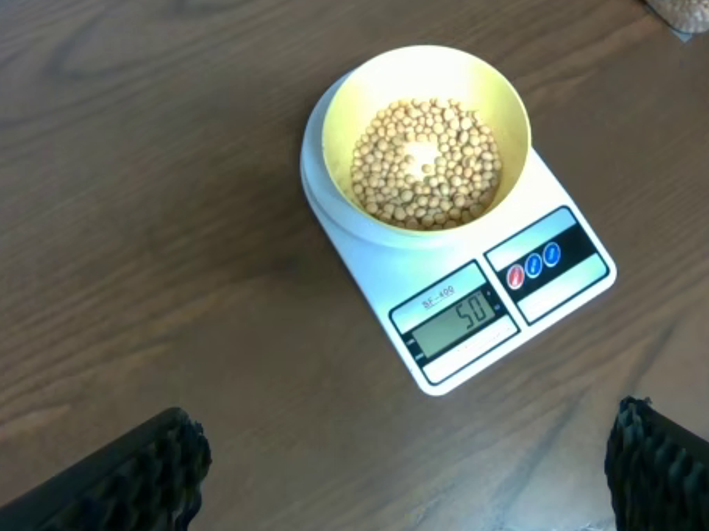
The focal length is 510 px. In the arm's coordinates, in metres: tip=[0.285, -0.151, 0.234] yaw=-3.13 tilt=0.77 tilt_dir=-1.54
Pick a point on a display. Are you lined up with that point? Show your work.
Display: at (450, 316)
Where the gripper would land if lowered vertically: (410, 430)
Offset right in the image ≈ 0.025 m
Offset up in the image ≈ 0.069 m
Image right, in the arm's axes = (cos(yaw), sin(yaw)) = (cos(-3.13), sin(-3.13)) = (-1.000, -0.012)
Image up, in the arm's axes = (-sin(yaw), cos(yaw)) = (0.012, -1.000)
Move = offset right * image right + offset up * image up = 0.025 * (-1.000, -0.012) + 0.069 * (0.012, -1.000) = (-0.024, -0.069) m
Goal = tip + move = (0.285, -0.151) + (-0.024, -0.069) = (0.261, -0.220) m
Length of the move = sqrt((-0.024)^2 + (-0.069)^2) = 0.073 m
Lined up (within 0.02 m)? 0.073 >= 0.02, so no
